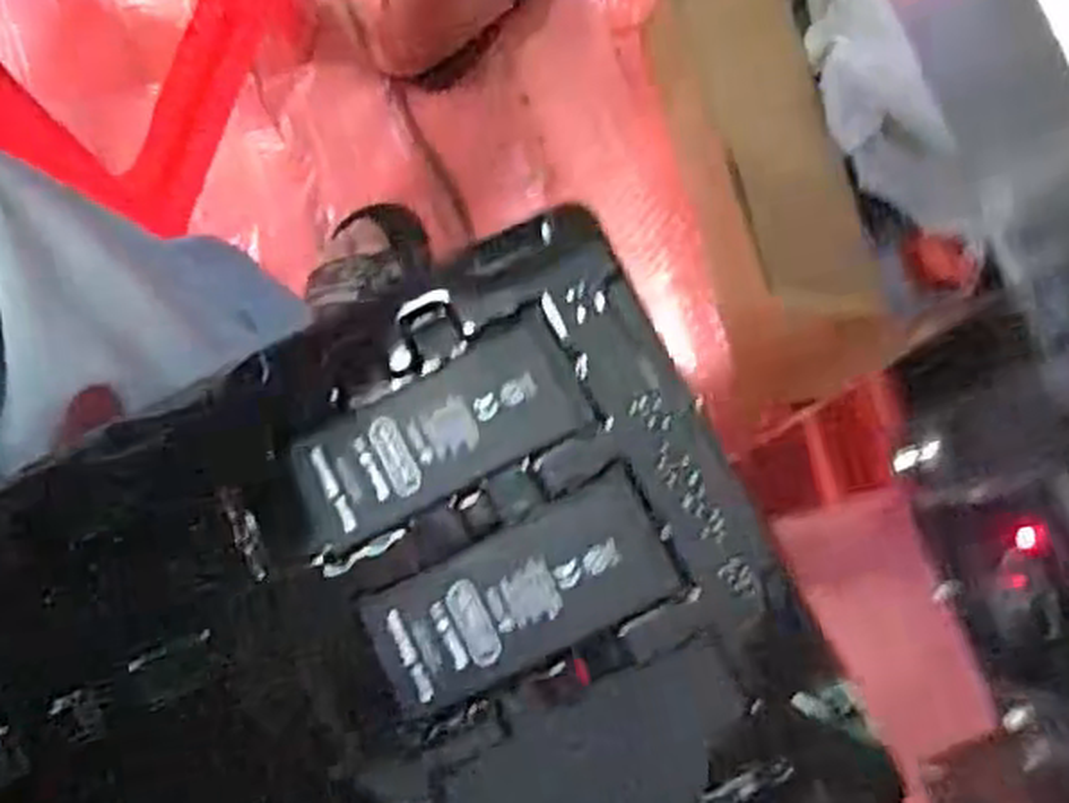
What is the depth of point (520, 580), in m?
0.333
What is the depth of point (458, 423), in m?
0.340
